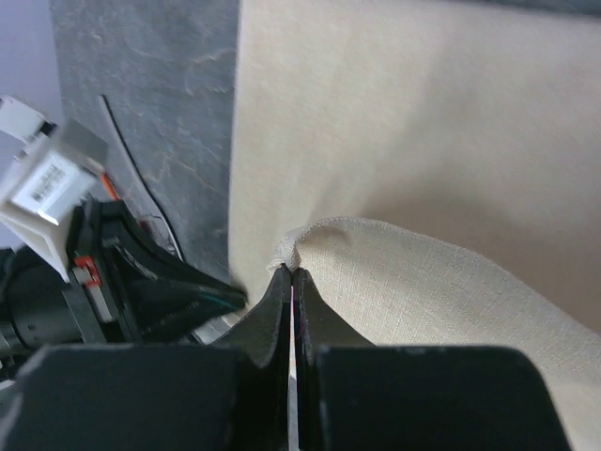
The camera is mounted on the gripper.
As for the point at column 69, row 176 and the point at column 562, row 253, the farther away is the point at column 69, row 176.
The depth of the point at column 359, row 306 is 16.7 cm.
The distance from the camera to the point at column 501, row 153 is 14.2 cm.
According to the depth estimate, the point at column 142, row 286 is 23.1 cm from the camera.
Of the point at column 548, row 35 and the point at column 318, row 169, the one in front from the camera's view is the point at column 548, row 35.
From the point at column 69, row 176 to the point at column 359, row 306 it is 14.7 cm.
